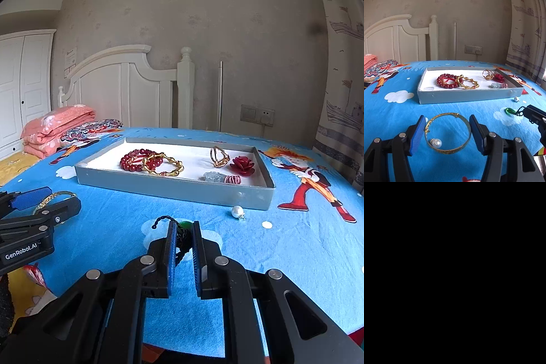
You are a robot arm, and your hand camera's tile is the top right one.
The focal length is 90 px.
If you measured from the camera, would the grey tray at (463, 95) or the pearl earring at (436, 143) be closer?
The pearl earring.
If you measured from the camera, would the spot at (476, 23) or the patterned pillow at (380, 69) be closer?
The patterned pillow at (380, 69).
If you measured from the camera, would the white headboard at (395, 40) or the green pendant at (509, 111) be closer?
The green pendant.
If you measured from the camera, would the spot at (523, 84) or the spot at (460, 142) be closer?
The spot at (460, 142).
